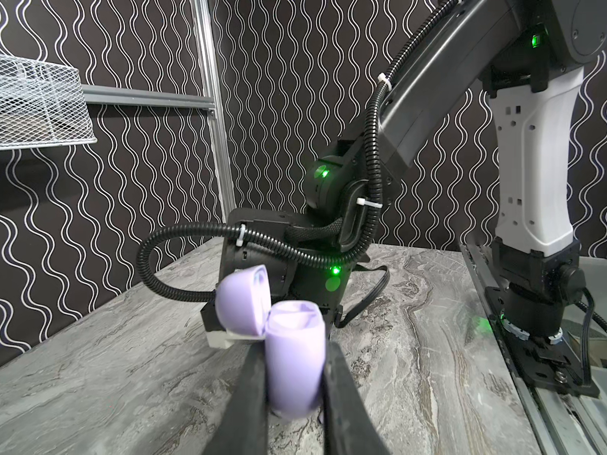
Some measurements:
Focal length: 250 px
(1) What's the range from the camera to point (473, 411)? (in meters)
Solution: About 0.308 meters from the camera.
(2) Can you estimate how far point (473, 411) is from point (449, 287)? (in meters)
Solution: The distance is about 0.247 meters.
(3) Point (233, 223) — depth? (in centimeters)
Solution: It's 21.0 centimeters away.
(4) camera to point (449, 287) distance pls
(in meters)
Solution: 0.519 meters, roughly.
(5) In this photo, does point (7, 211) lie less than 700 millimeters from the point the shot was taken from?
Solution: yes
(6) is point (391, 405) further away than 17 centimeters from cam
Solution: yes
